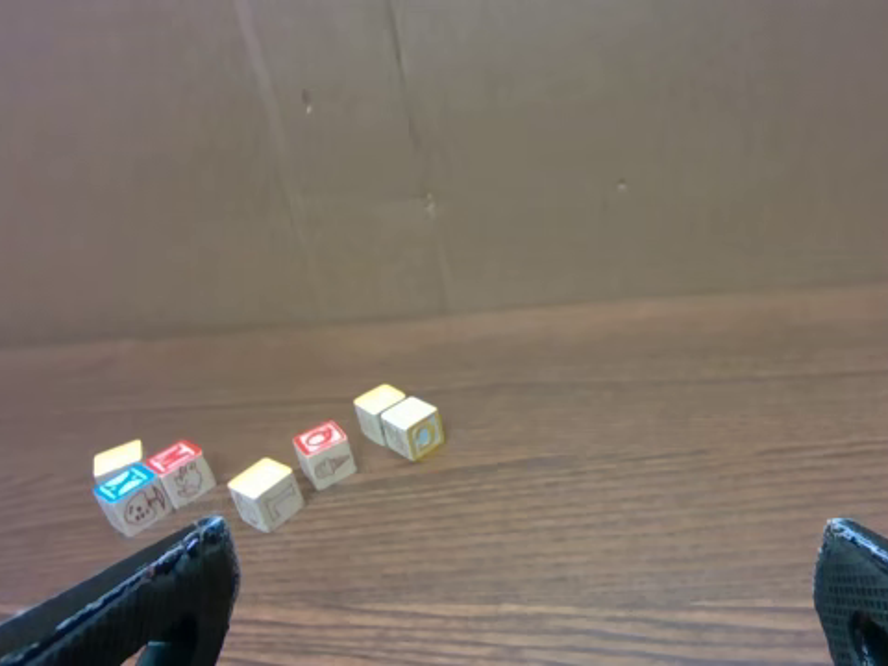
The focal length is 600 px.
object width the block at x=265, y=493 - 38 millimeters
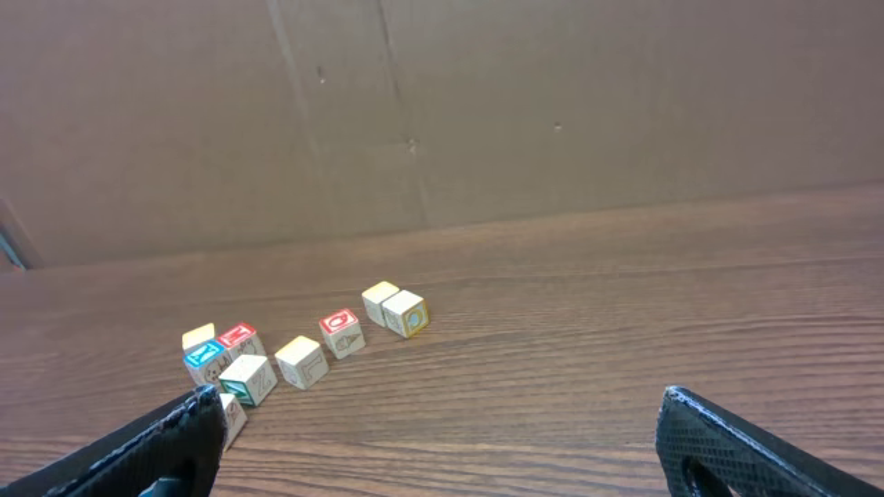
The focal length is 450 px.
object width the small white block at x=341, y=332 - 32 millimeters
